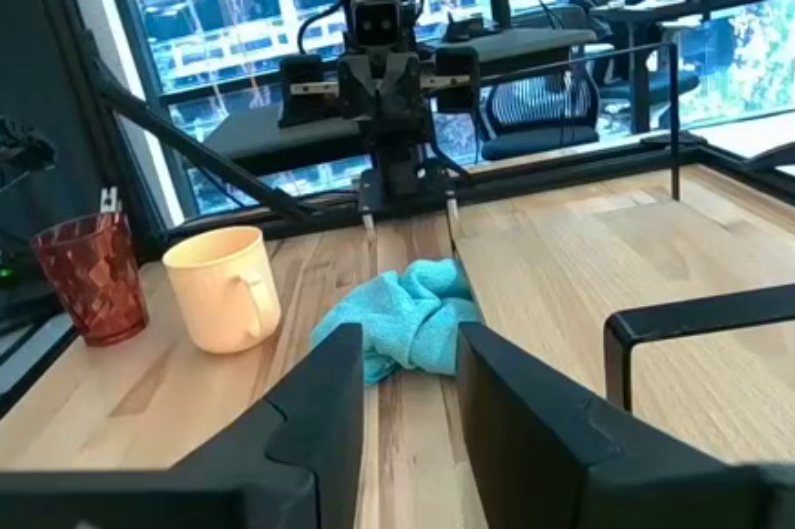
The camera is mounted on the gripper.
One statement says the mug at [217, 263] is right of the image centre; another says it is left. Which should be rejected, the first or the second?
Answer: the first
Which side of the image centre has room free of the mug, left or right?
Answer: right
